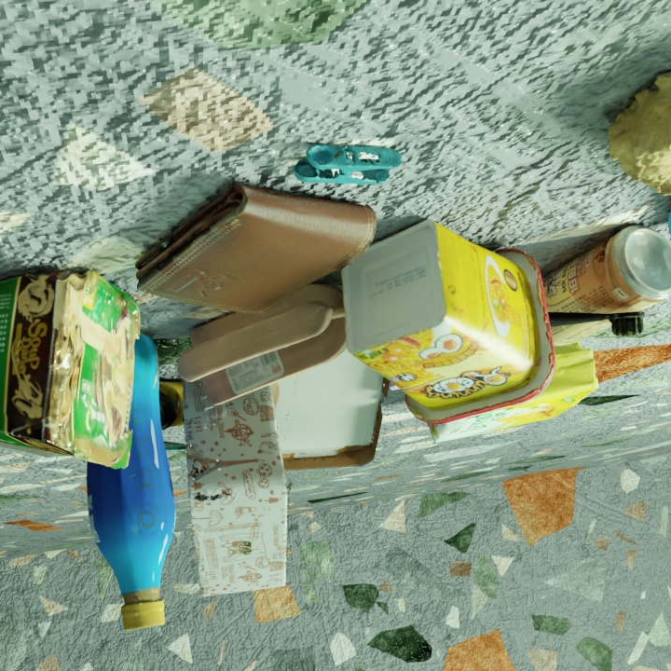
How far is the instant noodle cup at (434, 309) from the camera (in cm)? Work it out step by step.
Edges: (346, 328), (549, 328)
Physical span across the view ~ 13.9 cm
Span in pixels = 549 - 346 = 203 px
Focal length ~ 860 px
Depth = focal length * physical span / span in pixels = 860 * 13.9 / 203 = 58.9 cm
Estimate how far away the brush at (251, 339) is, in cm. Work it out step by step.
Edges: (180, 376), (344, 312)
Physical span across the view ~ 13.1 cm
Span in pixels = sqrt((344 - 180)**2 + (376 - 312)**2) = 176 px
Depth = focal length * physical span / span in pixels = 860 * 13.1 / 176 = 64.0 cm
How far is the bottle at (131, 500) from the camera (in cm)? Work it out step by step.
Edges: (134, 366), (162, 614)
Physical span across the view ~ 18.8 cm
Span in pixels = sqrt((162 - 134)**2 + (614 - 366)**2) = 250 px
Depth = focal length * physical span / span in pixels = 860 * 18.8 / 250 = 64.7 cm
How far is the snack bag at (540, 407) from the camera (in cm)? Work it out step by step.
Edges: (441, 441), (590, 349)
Physical span across the view ~ 20.0 cm
Span in pixels = sqrt((590 - 441)**2 + (441 - 349)**2) = 175 px
Depth = focal length * physical span / span in pixels = 860 * 20.0 / 175 = 98.3 cm
